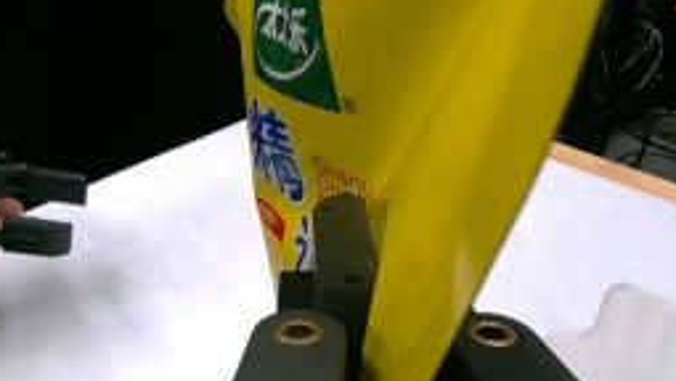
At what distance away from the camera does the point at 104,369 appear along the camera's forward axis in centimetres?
37.9

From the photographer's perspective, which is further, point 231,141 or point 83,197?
point 231,141

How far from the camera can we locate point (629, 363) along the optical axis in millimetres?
278

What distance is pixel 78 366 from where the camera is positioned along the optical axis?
0.38 metres

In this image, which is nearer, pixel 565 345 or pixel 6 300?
pixel 565 345

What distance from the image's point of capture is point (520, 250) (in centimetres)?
43.6

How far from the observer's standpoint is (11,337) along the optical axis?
413 millimetres

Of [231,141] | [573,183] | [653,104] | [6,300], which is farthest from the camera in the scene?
[653,104]

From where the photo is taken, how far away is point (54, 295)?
0.45 meters

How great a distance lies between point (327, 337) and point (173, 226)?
467 millimetres

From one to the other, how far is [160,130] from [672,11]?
1.59 metres

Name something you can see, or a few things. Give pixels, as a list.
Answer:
- pouch [428, 62]

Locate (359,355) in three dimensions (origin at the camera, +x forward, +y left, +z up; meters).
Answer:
(0.083, -0.003, -0.024)

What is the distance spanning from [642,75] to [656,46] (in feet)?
0.29

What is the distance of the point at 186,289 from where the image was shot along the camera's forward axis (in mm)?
438

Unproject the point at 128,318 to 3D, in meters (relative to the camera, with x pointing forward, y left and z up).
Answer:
(0.418, 0.156, -0.096)

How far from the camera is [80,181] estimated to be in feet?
1.37

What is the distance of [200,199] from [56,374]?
21.4 cm
